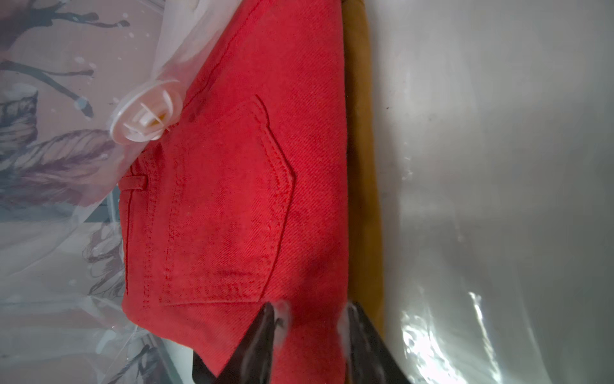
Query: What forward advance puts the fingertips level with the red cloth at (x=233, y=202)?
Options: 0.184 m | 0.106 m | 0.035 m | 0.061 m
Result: 0.061 m
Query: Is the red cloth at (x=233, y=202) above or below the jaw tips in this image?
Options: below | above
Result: above
